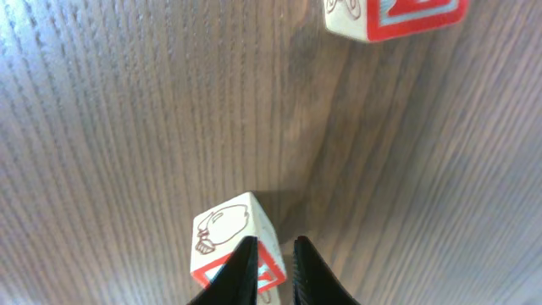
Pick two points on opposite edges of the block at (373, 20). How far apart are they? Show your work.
Real size ≈ 3.9 cm
Edge pixels: (325, 20), (459, 20)
Size in pixels = 459 - 325 = 134 px
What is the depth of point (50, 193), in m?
0.108
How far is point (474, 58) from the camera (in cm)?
11.6
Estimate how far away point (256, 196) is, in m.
0.129
